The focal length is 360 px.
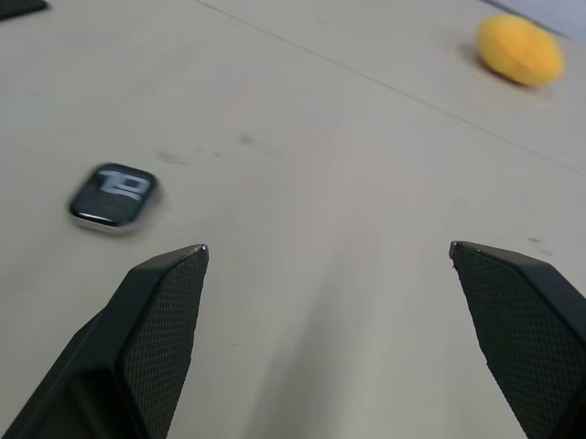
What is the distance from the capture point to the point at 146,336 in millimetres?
63

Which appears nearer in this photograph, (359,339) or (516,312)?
(516,312)

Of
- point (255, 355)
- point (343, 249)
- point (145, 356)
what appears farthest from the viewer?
point (343, 249)

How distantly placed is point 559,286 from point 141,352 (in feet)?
0.258

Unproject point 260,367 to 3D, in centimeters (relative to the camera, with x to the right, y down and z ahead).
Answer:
(-1.3, 6.2, 15.0)

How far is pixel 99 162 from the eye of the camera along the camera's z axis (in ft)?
0.643

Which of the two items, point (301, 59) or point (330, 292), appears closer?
point (330, 292)

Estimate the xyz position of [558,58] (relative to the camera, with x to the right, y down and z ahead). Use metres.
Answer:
(0.293, -0.175, 0.384)

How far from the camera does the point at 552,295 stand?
0.066 m

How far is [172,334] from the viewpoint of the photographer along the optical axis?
75 millimetres

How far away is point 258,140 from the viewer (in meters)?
0.238

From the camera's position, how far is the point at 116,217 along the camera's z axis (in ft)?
0.550

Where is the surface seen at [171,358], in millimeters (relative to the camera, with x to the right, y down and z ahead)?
(-25, 29, 74)

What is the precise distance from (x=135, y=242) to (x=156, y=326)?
4.62 inches

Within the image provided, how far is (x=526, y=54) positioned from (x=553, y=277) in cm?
42.2

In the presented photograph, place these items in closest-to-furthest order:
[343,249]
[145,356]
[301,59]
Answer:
[145,356] → [343,249] → [301,59]

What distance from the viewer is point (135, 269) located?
0.076m

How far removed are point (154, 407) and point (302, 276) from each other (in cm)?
12.3

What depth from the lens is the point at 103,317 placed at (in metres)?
0.063

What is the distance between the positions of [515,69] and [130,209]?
16.90 inches

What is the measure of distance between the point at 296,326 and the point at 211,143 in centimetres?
12.4

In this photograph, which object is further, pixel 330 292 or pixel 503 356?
pixel 330 292

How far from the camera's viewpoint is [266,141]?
239 mm
